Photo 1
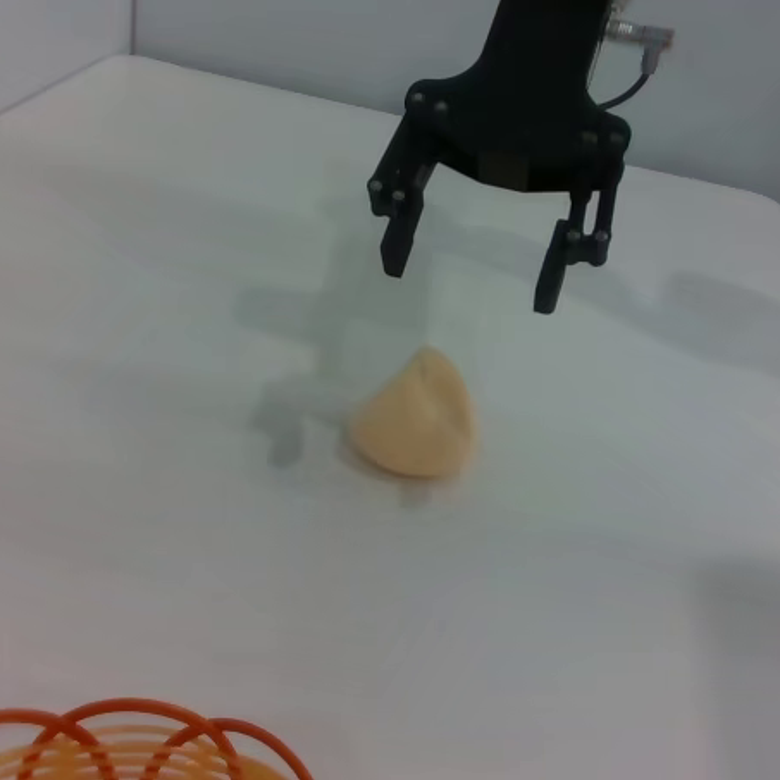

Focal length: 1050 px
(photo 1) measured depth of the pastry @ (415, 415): 46.3 cm.
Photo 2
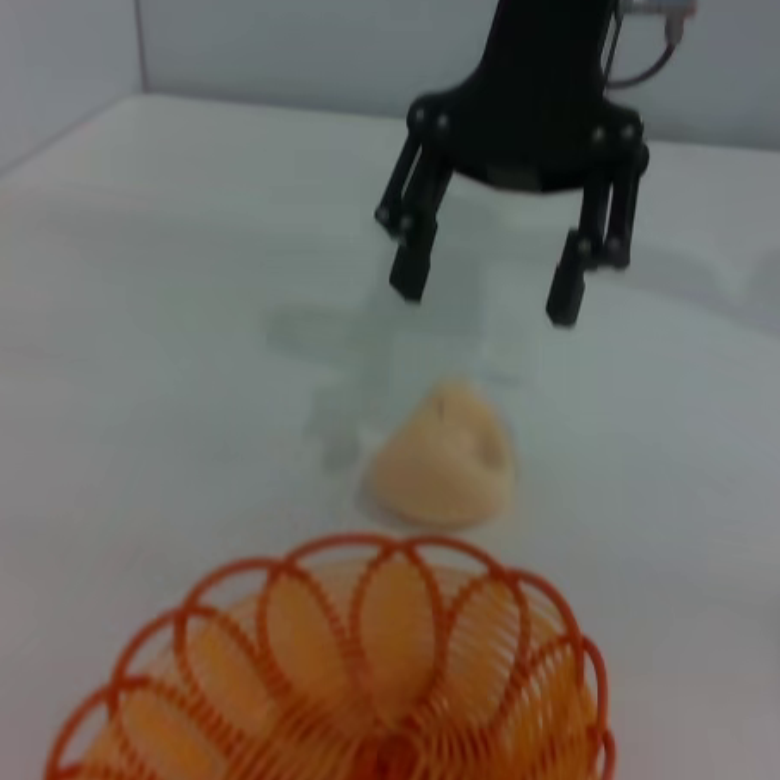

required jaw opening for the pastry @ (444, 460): 5.3 cm.
